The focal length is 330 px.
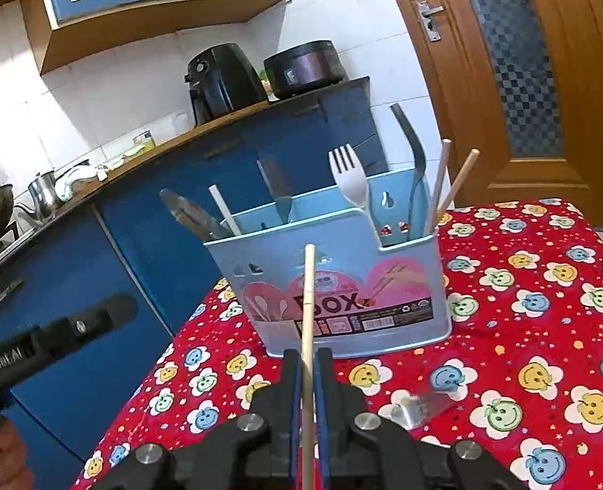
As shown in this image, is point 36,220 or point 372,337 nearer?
point 372,337

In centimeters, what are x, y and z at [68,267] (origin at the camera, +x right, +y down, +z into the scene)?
(-46.2, 3.4, 53.2)

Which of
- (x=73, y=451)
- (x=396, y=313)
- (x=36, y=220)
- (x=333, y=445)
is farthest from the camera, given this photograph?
(x=36, y=220)

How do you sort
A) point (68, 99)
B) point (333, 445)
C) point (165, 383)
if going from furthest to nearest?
point (68, 99)
point (165, 383)
point (333, 445)

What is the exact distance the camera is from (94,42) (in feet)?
2.767

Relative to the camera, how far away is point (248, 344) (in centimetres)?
36.7

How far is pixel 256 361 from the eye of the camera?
0.335 meters

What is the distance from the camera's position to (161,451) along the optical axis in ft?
0.203

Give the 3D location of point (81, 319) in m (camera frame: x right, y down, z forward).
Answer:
(-0.121, 0.038, 0.147)

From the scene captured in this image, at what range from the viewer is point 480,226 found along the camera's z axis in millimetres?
407

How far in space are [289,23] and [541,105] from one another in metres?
1.216

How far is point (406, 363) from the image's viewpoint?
260mm

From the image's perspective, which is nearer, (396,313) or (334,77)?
(396,313)

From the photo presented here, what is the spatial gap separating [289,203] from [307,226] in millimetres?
73

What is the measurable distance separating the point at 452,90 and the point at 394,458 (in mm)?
1432

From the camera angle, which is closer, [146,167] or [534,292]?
[534,292]

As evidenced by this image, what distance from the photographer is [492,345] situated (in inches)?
9.37

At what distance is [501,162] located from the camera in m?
1.192

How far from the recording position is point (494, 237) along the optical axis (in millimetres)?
372

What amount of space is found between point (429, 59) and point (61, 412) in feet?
5.433

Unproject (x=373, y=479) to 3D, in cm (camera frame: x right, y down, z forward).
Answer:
(1.7, 5.5, 6.2)

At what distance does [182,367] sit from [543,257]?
1.487 feet

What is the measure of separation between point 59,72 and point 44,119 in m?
0.198
